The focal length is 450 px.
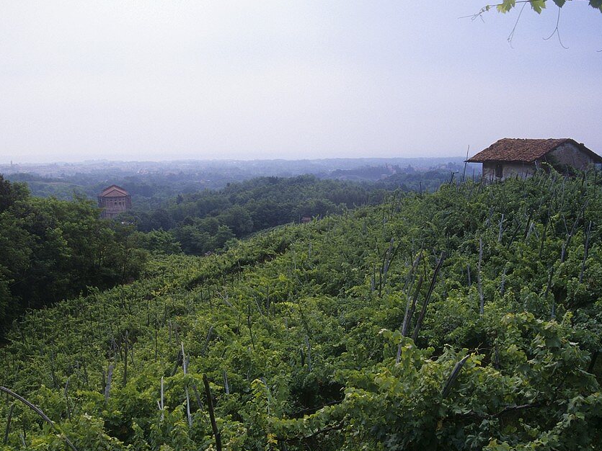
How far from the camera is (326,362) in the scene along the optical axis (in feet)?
22.2

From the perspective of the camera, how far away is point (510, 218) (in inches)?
461

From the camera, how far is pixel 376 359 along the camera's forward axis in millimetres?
6619

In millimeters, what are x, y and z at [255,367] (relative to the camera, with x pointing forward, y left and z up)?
(7239, 703, -2250)

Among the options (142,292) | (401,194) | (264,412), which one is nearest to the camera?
(264,412)

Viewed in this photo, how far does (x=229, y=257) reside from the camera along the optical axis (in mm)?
24568

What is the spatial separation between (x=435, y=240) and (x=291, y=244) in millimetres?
8723

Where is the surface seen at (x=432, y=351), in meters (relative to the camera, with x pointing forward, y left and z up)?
(4.83, -1.44, -1.37)

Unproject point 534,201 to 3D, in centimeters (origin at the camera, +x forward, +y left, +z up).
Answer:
(1199, -641, 66)

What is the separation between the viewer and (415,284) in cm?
856

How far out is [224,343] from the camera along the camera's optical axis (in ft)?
30.8

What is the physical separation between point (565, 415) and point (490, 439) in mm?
567

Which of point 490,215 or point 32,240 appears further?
point 32,240

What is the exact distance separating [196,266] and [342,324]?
19.4 meters

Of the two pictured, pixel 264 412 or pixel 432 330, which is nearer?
pixel 264 412

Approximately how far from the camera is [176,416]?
211 inches

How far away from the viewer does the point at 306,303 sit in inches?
410

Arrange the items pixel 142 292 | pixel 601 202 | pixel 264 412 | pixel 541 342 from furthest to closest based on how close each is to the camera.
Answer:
pixel 142 292, pixel 601 202, pixel 264 412, pixel 541 342

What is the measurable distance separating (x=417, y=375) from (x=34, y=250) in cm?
2437

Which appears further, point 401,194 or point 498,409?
point 401,194

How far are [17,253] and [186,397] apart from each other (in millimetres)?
19485

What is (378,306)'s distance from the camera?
7831mm

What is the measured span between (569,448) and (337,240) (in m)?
13.4
